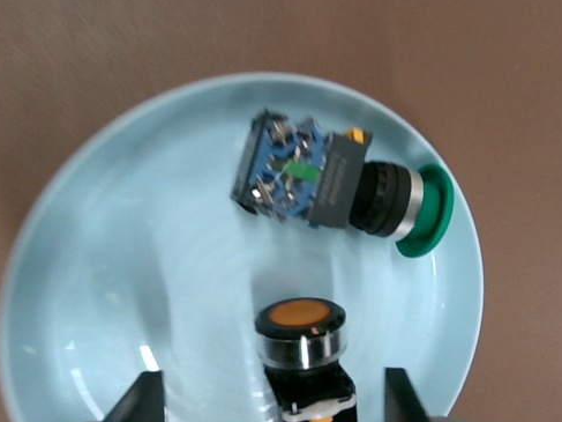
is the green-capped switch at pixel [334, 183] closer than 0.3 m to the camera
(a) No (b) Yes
(b) Yes

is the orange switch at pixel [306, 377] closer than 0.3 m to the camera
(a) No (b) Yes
(b) Yes

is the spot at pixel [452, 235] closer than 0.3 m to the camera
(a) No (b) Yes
(b) Yes

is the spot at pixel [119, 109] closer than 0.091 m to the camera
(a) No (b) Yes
(a) No

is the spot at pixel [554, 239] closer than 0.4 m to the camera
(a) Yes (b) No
(a) Yes

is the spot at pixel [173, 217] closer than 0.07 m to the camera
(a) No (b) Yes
(a) No

